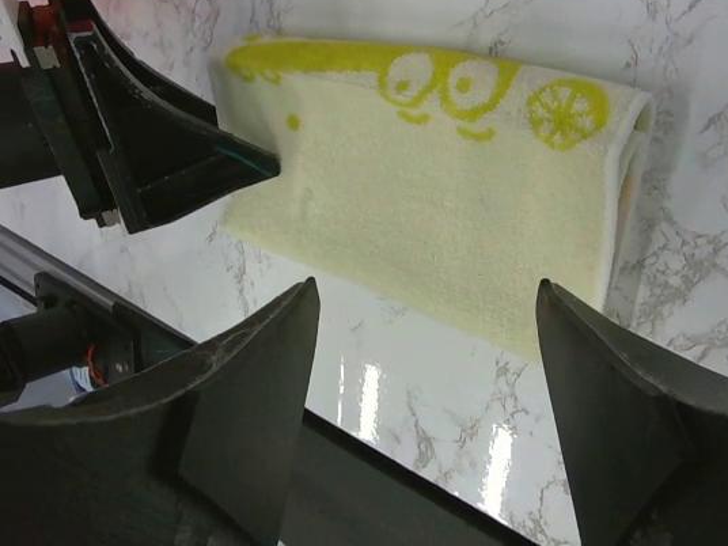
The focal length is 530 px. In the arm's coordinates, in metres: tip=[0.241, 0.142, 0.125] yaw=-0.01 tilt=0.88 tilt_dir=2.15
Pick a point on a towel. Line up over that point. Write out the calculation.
Towel: pixel (448, 179)
Spot straight below the gripper: (548, 239)
Offset right in the picture ≈ -0.050 m
Offset up in the picture ≈ 0.022 m
Picture right, in the arm's axes = (cos(yaw), sin(yaw)) = (cos(-0.01), sin(-0.01)) = (1.000, -0.010)
Picture up, in the arm's axes = (-sin(yaw), cos(yaw)) = (0.010, 1.000)
Move = offset right × picture right + offset up × picture up = -0.050 × (1.000, -0.010) + 0.022 × (0.010, 1.000) = (-0.050, 0.022) m
Target = tip + move = (0.241, 0.142) + (-0.050, 0.022) = (0.191, 0.164) m
Distance to move = √((-0.050)² + 0.022²) = 0.055 m
Already lined up (within 0.02 m)? 0.055 ≥ 0.02, so no
